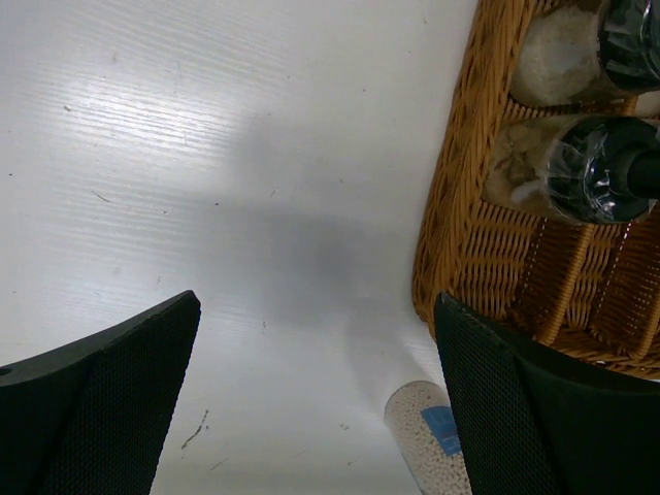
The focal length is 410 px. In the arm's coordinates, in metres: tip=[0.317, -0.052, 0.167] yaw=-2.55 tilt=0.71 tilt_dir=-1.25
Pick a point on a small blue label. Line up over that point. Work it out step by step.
Small blue label: pixel (443, 428)
Going straight down, the gripper lands at: (275, 231)
Gap right in the image ≈ 0.115 m
Gap up in the image ≈ -0.142 m
Image right, in the arm's axes = (cos(yaw), sin(yaw)) = (cos(-2.55), sin(-2.55)) = (-0.830, -0.558)
Image up, in the arm's axes = (-sin(yaw), cos(yaw)) = (0.558, -0.830)
Move = gap right × image right + gap up × image up = 0.115 × (-0.830, -0.558) + (-0.142) × (0.558, -0.830) = (-0.175, 0.054) m
Target = tip + move = (0.317, -0.052) + (-0.175, 0.054) = (0.142, 0.002) m
Distance to move = √((-0.175)² + 0.054²) = 0.183 m
Already lined up (within 0.02 m)? 0.183 ≥ 0.02, so no
